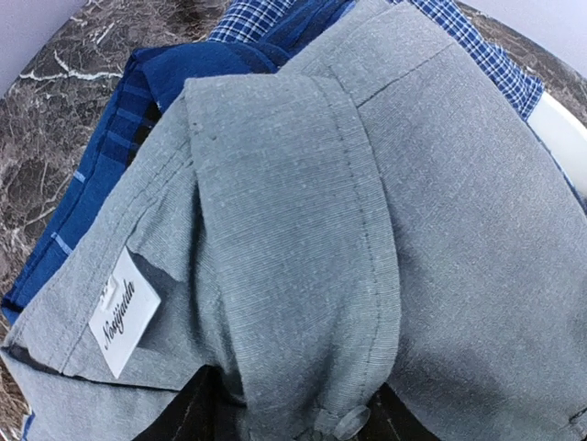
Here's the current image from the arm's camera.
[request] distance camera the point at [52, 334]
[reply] 86 mm.
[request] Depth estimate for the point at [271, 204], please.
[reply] 68 mm.
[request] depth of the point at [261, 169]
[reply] 69 mm.
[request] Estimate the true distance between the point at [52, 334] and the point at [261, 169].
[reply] 95 mm.
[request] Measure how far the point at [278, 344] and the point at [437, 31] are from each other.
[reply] 104 mm.
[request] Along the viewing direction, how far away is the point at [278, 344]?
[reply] 64 mm.
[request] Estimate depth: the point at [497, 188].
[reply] 80 mm.
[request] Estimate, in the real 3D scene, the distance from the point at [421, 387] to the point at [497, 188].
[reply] 63 mm.
